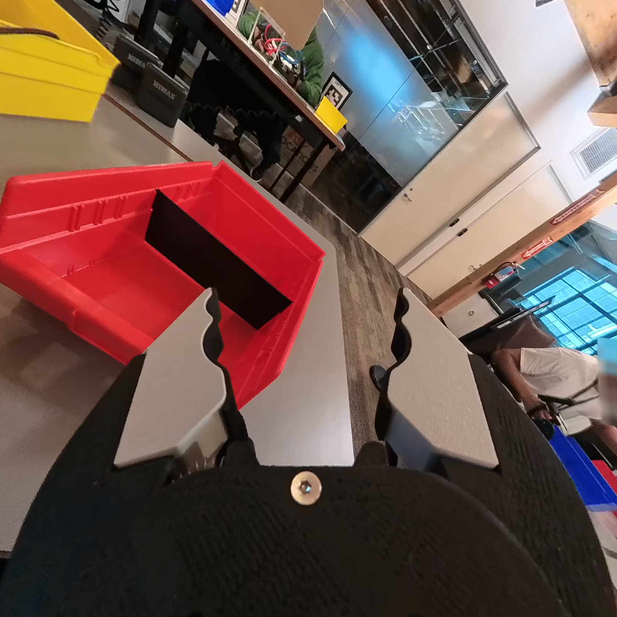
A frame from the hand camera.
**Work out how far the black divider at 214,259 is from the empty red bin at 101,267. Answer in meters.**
It comes to 0.113 m.

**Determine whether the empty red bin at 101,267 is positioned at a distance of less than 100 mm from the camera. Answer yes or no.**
No

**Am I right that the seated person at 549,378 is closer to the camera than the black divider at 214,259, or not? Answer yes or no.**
No

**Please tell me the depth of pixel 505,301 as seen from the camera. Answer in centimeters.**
Maybe 440.1 cm.

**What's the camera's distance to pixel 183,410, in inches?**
It's about 2.7 in away.

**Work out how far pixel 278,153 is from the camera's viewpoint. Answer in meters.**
Roughly 2.201 m from the viewpoint.

